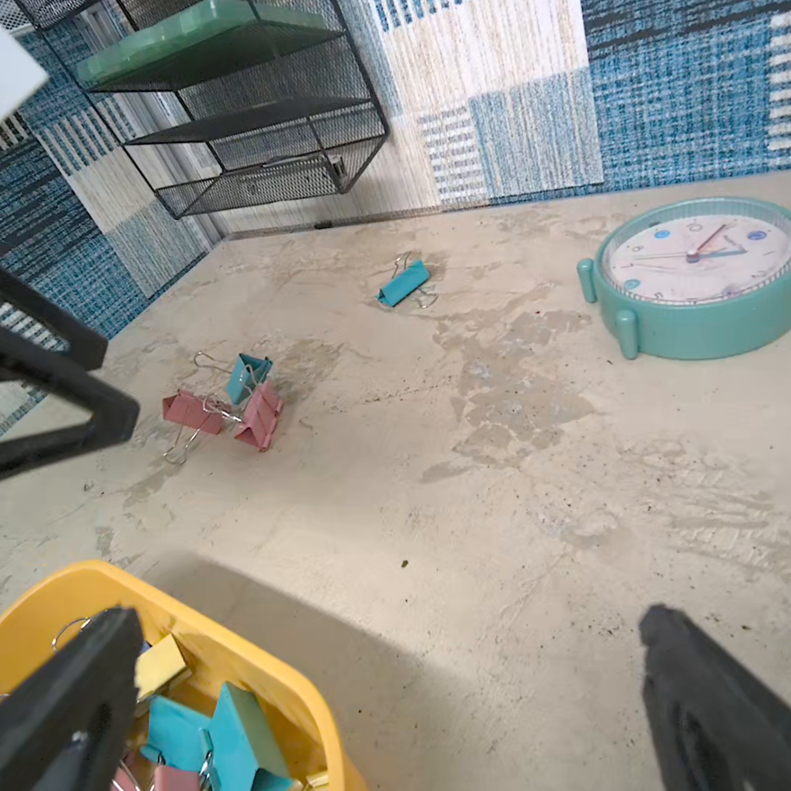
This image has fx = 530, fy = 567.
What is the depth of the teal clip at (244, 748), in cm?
22.0
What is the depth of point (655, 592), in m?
0.24
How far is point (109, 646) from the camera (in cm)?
8.7
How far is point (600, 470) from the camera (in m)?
0.30
